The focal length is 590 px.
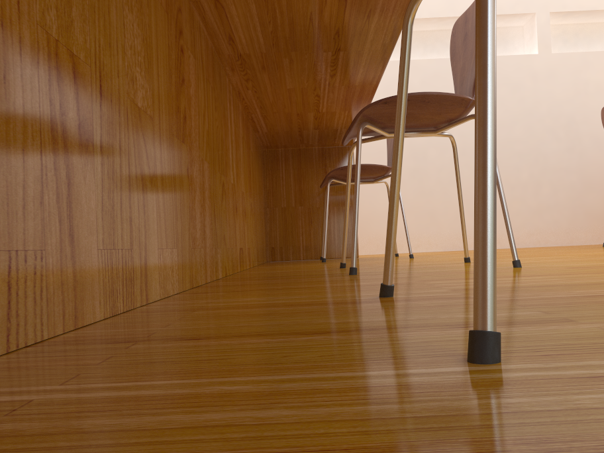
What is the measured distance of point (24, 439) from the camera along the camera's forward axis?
8.4 inches

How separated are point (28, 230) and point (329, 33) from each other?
3.47ft

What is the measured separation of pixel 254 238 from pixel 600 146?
2522mm

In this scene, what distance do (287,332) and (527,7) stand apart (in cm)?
382

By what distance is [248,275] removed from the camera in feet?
4.82

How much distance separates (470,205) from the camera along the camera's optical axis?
365 centimetres

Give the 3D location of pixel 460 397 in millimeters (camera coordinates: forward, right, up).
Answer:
(241, 66, -71)

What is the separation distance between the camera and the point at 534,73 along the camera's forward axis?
3675 mm

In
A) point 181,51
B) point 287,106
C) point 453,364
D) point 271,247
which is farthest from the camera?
point 271,247

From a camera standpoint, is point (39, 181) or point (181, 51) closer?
point (39, 181)

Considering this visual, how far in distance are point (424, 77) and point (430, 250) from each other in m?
1.08

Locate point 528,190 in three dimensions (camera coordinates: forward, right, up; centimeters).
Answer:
(365, 141, 22)

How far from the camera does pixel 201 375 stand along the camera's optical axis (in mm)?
311

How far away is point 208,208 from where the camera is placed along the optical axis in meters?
1.26

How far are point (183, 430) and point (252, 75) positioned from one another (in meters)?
1.55

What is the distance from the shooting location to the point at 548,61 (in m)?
3.68

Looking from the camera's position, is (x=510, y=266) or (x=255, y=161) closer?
(x=510, y=266)

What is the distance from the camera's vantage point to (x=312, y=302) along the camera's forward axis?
2.26 feet

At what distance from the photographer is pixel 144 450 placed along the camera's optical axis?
0.20 m

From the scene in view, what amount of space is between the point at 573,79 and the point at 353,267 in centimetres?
304

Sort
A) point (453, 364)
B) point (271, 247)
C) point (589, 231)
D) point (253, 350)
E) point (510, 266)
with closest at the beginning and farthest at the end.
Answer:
point (453, 364) < point (253, 350) < point (510, 266) < point (271, 247) < point (589, 231)

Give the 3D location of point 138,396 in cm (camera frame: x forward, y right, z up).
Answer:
(27, -8, -8)

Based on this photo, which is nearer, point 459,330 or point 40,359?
point 40,359
